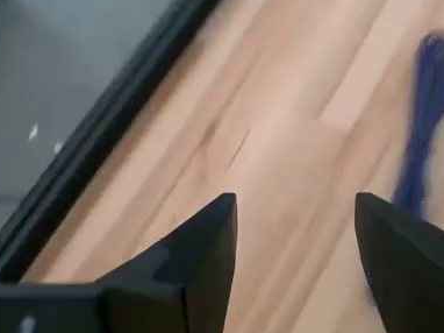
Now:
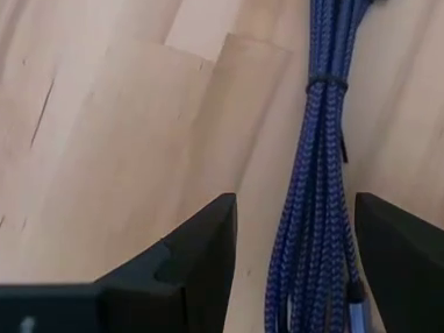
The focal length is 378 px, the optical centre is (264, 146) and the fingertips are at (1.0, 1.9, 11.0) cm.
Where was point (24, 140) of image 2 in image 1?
[225, 163]
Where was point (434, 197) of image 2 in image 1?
out of view
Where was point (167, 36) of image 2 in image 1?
[321, 116]
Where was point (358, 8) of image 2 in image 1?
[440, 108]
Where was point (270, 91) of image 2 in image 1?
[379, 155]
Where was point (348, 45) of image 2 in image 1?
[434, 124]
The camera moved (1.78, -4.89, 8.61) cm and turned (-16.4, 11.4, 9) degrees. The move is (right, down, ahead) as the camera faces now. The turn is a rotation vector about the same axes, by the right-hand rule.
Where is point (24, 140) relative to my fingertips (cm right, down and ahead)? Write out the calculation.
Match in image 1: (225, 163)
Lens distortion: small
With the camera's turn undone = (225, 163) rotated by (16.4, -11.4, -9) degrees = (138, 64)
Disparity in x = 138 − 24 = 114 px
Pixels from centre = 138 − 264 = -126 px
Depth = (focal length × move right − pixels from centre × move ahead) / disparity = (378 × 1.78 − (-126) × 8.61) / 114 = (672.84 − (-1084.86)) / 114 = 1757.7 / 114 = 15.4 cm
Right of the camera = (x − centre x) × depth / focal length = (24 − 264) × 15.4 / 378 = -9.8 cm
Down from the camera = (y − centre y) × depth / focal length = (140 − 146) × 15.4 / 378 = -0.2 cm
From the fingertips = (right, down, depth) − fingertips = (-9.8, -0.2, 15.4) − (1.0, 1.9, 11.0) = (-10.8, -2.1, 4.4) cm
Between the fingers? no
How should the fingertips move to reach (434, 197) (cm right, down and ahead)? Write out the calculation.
Match in image 1: out of view, so can't triangulate
Depth ≈ 12.7 cm
Right of the camera = (x − centre x) × depth / focal length = (434 − 264) × 12.7 / 378 = 5.7 cm
Down from the camera = (y − centre y) × depth / focal length = (197 − 146) × 12.7 / 378 = 1.7 cm
From the fingertips = (right, down, depth) − fingertips = (5.7, 1.7, 12.7) − (1.0, 1.9, 11.0) = (4.7, -0.2, 1.7) cm
Between the fingers? no
